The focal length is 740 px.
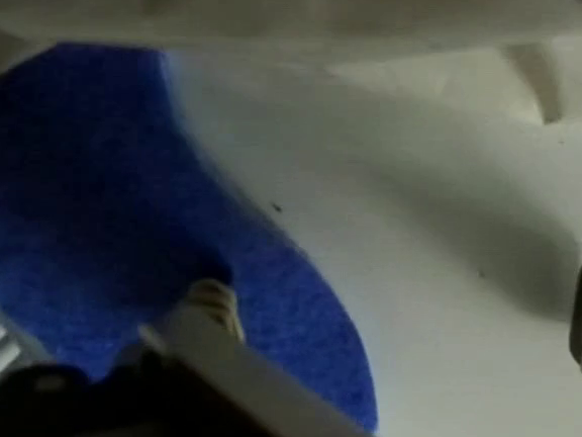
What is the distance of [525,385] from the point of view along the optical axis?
0.591ft

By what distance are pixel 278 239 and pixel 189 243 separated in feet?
0.072

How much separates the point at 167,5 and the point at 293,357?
0.084 metres

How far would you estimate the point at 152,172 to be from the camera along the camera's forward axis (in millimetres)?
169

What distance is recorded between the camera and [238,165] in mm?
179

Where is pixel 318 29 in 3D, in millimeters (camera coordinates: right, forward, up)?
(6, 152, 39)

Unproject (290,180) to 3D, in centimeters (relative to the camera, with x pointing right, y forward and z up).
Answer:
(0.0, 17.7, 0.9)

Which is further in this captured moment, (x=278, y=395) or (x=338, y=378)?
(x=338, y=378)

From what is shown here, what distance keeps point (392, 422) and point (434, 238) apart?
0.050 metres

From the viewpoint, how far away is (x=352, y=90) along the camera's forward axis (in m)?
0.168

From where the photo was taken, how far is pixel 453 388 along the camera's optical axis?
0.184 m

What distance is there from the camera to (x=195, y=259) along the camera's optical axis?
16.8 cm

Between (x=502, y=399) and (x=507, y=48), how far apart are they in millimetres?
84

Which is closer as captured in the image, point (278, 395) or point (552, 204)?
point (278, 395)

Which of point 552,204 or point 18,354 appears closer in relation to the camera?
point 552,204

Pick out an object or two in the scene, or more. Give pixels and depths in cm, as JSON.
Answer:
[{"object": "blue felt cloth", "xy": [76, 200], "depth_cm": 16.8}]

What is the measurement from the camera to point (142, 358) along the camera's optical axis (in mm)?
117

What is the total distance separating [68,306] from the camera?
172mm
